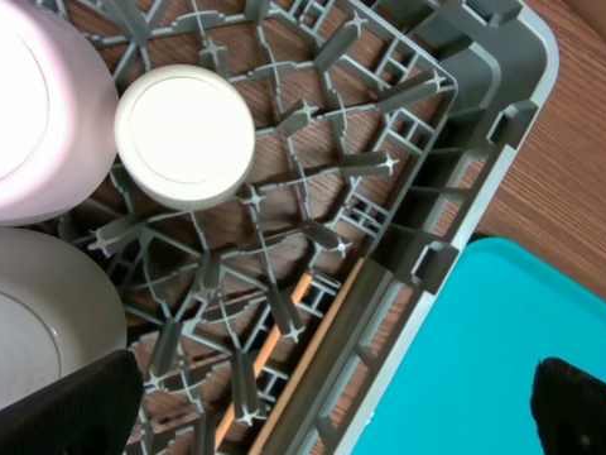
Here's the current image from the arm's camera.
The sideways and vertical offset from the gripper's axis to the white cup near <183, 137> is 6.4cm left and 3.1cm up.
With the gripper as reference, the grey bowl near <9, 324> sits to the left.
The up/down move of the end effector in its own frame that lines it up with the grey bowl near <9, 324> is 4.6cm down.
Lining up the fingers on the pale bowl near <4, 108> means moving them 14.0cm left and 4.2cm up.
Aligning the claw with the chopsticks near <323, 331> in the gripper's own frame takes 1.1cm left and 12.8cm down.
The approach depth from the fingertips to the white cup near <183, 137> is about 10.0cm.
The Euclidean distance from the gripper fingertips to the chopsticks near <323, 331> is 21.0cm.
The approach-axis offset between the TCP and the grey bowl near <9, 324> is 7.3cm.
